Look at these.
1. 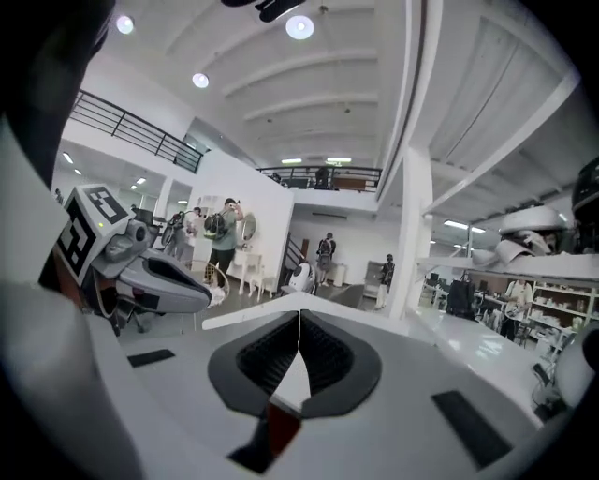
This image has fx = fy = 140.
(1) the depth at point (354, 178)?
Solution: 4.0 m.
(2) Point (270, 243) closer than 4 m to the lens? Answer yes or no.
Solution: Yes.
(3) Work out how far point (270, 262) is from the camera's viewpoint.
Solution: 2.7 m.
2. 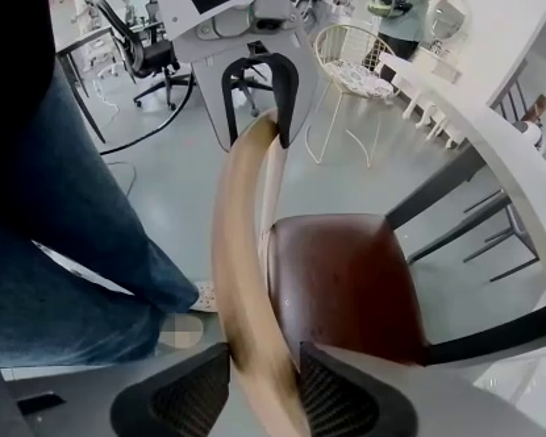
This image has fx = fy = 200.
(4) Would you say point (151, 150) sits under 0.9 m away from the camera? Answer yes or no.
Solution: No.
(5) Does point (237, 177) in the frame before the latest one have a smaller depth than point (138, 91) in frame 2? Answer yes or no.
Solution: No.
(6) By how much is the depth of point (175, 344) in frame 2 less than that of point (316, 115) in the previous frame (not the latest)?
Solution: 3.7 m.
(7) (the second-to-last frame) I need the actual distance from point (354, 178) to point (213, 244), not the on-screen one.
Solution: 4.2 m.
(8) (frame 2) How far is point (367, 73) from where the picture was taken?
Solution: 1.1 m.
